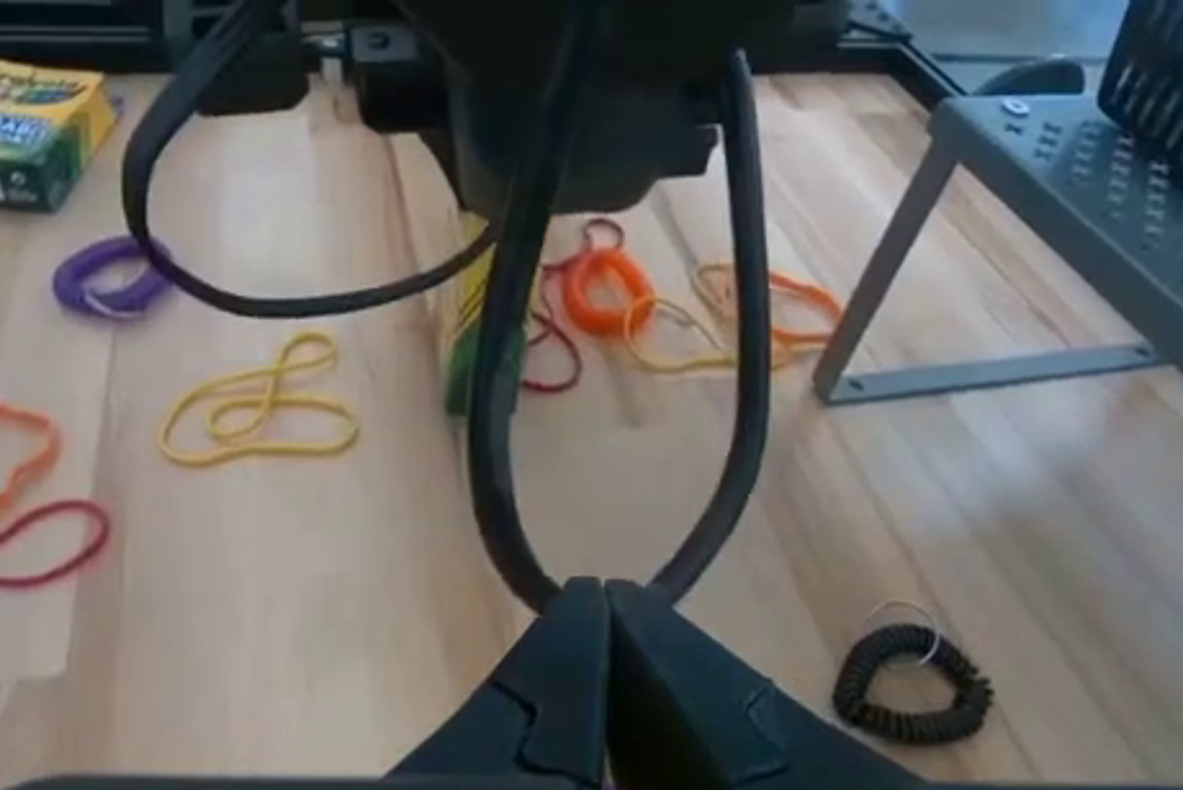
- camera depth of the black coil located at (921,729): 26.9 cm.
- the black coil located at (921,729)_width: 4.7 cm.
